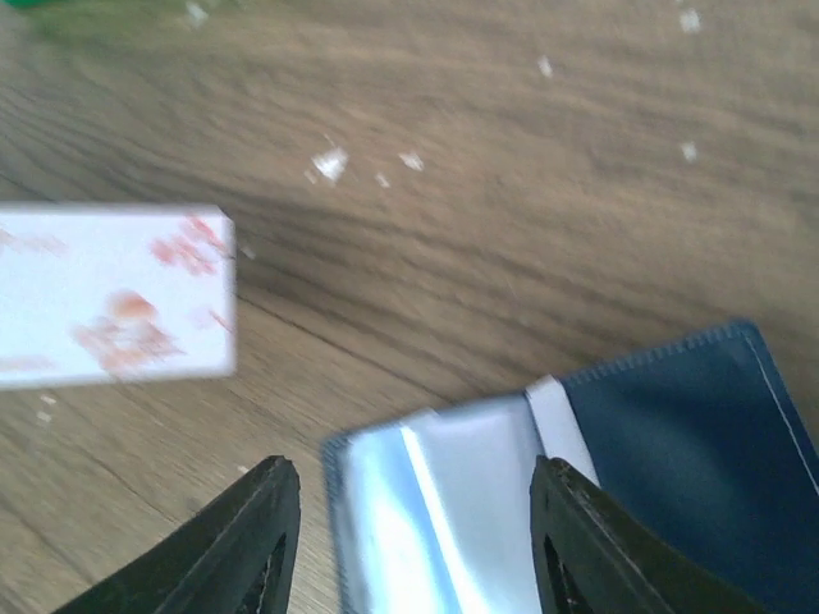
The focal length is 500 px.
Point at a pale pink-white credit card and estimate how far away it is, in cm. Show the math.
Pixel: (118, 293)
Opposite edges: (117, 207), (117, 380)
Size in the image = 380 - 207 = 173 px
Actual size ~ 5.4 cm
Depth = focal length * actual size / size in the image = 500 * 5.4 / 173 = 15.6 cm
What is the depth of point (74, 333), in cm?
14.4
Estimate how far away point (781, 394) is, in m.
0.141
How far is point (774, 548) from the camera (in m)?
0.137
